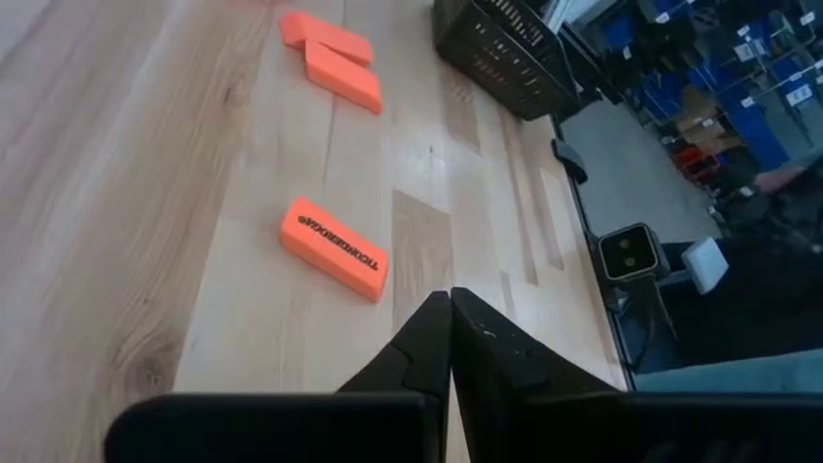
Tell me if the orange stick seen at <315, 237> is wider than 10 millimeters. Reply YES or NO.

YES

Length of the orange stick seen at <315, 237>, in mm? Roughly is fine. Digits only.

53

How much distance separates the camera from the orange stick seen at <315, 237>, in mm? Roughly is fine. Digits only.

179

